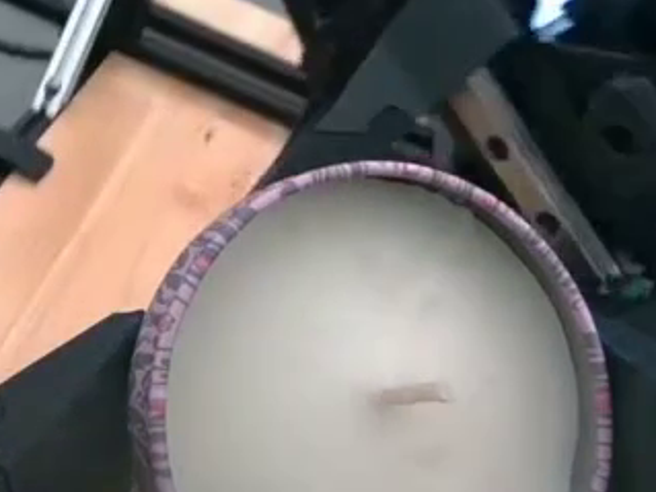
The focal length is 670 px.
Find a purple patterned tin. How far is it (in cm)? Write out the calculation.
Position in the image: (373, 414)
Edges: (132, 373), (603, 373)
Size in the image = 603 - 132 = 471 px
Physical size: about 5.7 cm
Depth = focal length * physical size / size in the image = 670 * 5.7 / 471 = 8.1 cm
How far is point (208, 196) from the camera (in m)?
0.48
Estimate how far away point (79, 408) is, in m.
0.07
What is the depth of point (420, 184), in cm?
9.0
